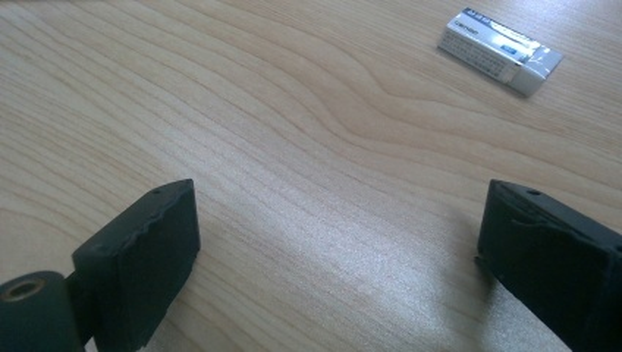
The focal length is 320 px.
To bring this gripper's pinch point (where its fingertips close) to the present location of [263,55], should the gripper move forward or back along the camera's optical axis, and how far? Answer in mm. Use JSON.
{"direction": "forward", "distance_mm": 26}

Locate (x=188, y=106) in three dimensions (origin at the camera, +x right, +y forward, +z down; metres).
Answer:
(-0.048, 0.126, -0.027)

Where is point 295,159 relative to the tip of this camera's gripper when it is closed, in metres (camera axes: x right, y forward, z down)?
(-0.014, 0.002, -0.012)

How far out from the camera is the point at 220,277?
0.313 ft

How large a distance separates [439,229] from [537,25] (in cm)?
11.7

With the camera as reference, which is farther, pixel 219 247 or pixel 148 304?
pixel 219 247

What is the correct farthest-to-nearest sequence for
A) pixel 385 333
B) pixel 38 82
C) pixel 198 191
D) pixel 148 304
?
pixel 38 82 → pixel 198 191 → pixel 385 333 → pixel 148 304

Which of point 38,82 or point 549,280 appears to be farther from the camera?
point 38,82

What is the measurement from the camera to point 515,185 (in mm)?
79

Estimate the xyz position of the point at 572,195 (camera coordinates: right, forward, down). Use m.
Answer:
(0.089, 0.107, 0.007)

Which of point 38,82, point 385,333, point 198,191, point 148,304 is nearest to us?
point 148,304

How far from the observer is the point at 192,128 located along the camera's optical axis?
12.1cm

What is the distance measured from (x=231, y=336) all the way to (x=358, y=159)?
0.227 ft

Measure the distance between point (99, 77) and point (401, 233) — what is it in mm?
136

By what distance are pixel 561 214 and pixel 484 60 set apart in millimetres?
86

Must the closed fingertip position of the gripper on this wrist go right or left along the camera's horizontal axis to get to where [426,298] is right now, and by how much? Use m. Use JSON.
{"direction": "right", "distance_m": 0.025}

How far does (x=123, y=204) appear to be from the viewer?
10.6cm

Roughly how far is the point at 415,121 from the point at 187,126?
0.286 feet

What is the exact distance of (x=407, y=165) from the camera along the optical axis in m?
0.113

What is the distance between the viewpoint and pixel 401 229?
10.2 centimetres

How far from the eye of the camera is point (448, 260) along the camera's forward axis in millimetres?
97

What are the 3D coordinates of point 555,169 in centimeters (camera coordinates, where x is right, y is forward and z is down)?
(8.6, 11.2, -0.2)

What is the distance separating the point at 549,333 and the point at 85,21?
218 millimetres

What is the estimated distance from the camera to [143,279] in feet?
0.205

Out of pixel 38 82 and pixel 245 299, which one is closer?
pixel 245 299

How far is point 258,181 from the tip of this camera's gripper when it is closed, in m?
0.027

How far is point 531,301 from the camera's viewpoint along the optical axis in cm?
7.0
